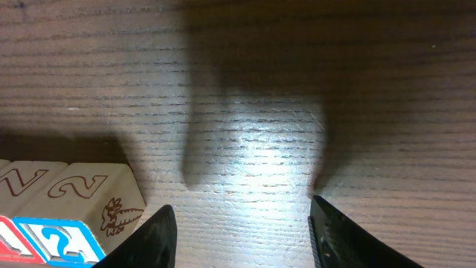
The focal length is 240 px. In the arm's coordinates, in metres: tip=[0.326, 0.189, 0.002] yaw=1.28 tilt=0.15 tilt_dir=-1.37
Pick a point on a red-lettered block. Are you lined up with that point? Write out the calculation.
Red-lettered block: pixel (17, 250)
Where the gripper would land: (238, 200)
Error right in the picture ≈ -0.084 m
Error up in the picture ≈ -0.011 m
Picture right, in the arm's axes = (cos(yaw), sin(yaw)) = (cos(1.28), sin(1.28)) = (0.287, 0.958)
Picture up, in the arm's axes = (-sin(yaw), cos(yaw)) = (-0.958, 0.287)
Move = error right × picture right + error up × picture up = -0.084 × (0.287, 0.958) + (-0.011) × (-0.958, 0.287) = (-0.014, -0.084) m
Goal = tip + move = (0.326, 0.189) + (-0.014, -0.084) = (0.312, 0.105) m
Length of the move = √((-0.014)² + (-0.084)²) = 0.085 m
Lined up (within 0.02 m)? 0.085 ≥ 0.02, so no
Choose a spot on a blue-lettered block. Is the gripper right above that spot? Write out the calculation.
Blue-lettered block: pixel (63, 241)
Where the gripper would land: (238, 200)
Error right in the picture ≈ -0.061 m
Error up in the picture ≈ 0.001 m
Picture right, in the arm's axes = (cos(yaw), sin(yaw)) = (cos(1.28), sin(1.28)) = (0.287, 0.958)
Picture up, in the arm's axes = (-sin(yaw), cos(yaw)) = (-0.958, 0.287)
Move = error right × picture right + error up × picture up = -0.061 × (0.287, 0.958) + 0.001 × (-0.958, 0.287) = (-0.018, -0.058) m
Goal = tip + move = (0.326, 0.189) + (-0.018, -0.058) = (0.308, 0.131) m
Length of the move = √((-0.018)² + (-0.058)²) = 0.061 m
Lined up (within 0.02 m)? 0.061 ≥ 0.02, so no
